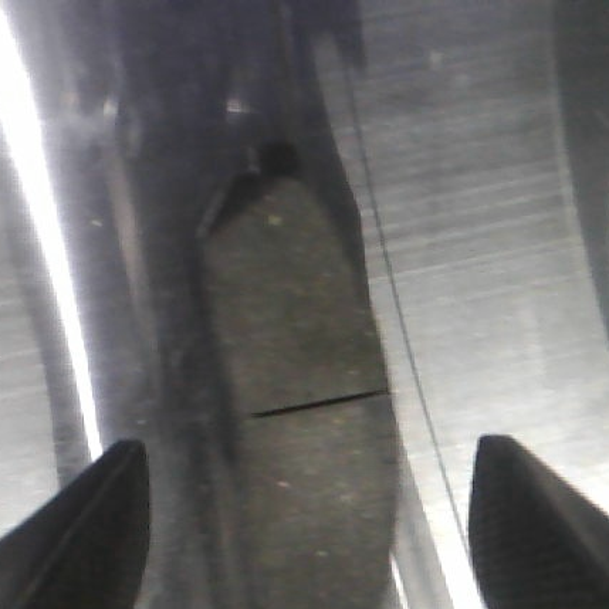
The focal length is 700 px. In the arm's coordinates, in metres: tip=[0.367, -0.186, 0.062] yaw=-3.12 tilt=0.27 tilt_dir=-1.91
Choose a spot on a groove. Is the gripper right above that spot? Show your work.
Groove: at (318, 403)
Where the gripper would land: (292, 413)
Offset right in the image ≈ 0.007 m
Offset up in the image ≈ 0.002 m
Image right, in the arm's axes = (cos(yaw), sin(yaw)) = (cos(-3.12), sin(-3.12)) = (-1.000, -0.022)
Image up, in the arm's axes = (-sin(yaw), cos(yaw)) = (0.022, -1.000)
Move = offset right × image right + offset up × image up = 0.007 × (-1.000, -0.022) + 0.002 × (0.022, -1.000) = (-0.007, -0.002) m
New position = tip + move = (0.367, -0.186) + (-0.007, -0.002) = (0.360, -0.188) m
Distance to move = √((-0.007)² + (-0.002)²) = 0.007 m
Lined up (within 0.02 m)? 0.007 < 0.02, so yes
